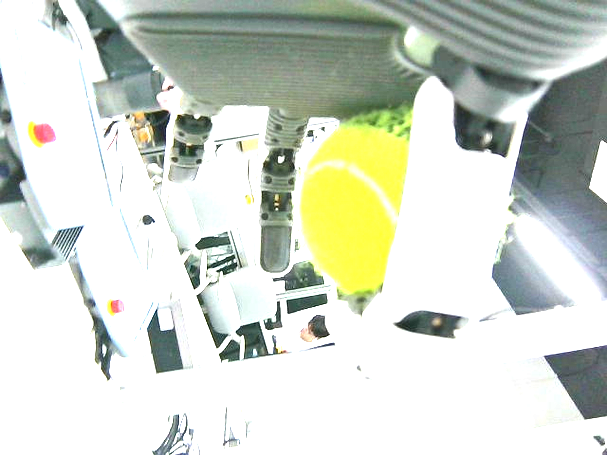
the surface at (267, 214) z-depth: 21.5 centimeters.
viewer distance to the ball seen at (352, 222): 10.3 centimeters.
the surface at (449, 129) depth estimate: 7.4 centimeters.
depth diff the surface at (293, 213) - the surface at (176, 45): 12.8 centimeters.
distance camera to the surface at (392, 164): 9.7 centimeters.
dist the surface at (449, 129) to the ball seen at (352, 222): 3.6 centimeters.
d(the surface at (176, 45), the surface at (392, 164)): 5.1 centimeters.
